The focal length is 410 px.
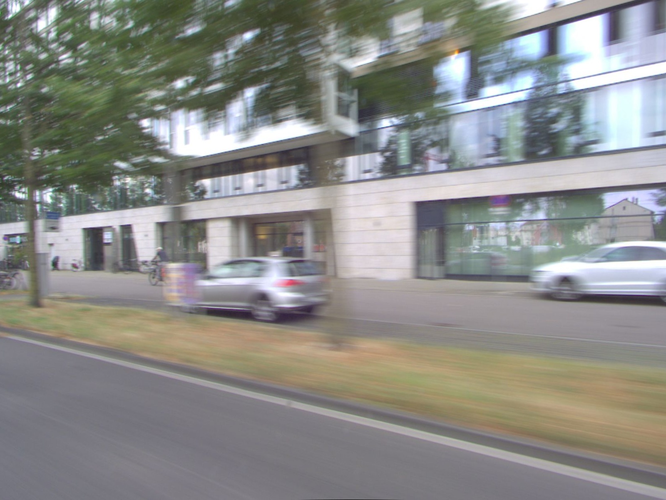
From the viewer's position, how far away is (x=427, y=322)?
937 cm

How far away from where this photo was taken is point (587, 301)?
1140 centimetres

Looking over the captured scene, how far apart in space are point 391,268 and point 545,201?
23.8 feet

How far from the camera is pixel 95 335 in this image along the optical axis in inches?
287

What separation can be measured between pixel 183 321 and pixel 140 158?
466 centimetres

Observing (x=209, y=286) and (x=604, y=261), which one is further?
(x=604, y=261)

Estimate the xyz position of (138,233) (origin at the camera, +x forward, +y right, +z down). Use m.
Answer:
(32.37, -15.04, -1.22)

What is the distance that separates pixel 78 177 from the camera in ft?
35.2

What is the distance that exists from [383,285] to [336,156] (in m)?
11.6

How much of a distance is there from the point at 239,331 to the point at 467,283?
39.8ft

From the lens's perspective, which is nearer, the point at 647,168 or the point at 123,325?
the point at 123,325

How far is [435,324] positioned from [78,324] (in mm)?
7424

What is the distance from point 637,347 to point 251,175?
24753mm

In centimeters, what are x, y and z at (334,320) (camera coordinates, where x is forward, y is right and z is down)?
(589, 2, 98)

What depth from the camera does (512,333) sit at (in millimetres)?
7641

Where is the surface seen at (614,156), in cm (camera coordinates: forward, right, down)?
(1458, 1029, -327)

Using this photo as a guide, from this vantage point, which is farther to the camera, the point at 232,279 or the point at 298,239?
the point at 298,239

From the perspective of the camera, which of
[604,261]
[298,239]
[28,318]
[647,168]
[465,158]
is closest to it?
[465,158]

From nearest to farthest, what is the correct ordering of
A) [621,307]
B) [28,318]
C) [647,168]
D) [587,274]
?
[28,318] < [621,307] < [587,274] < [647,168]

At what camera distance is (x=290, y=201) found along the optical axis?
23.5 meters

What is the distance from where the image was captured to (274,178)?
29.8m

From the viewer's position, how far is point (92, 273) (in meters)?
30.0

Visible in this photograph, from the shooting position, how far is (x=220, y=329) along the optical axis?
782 cm
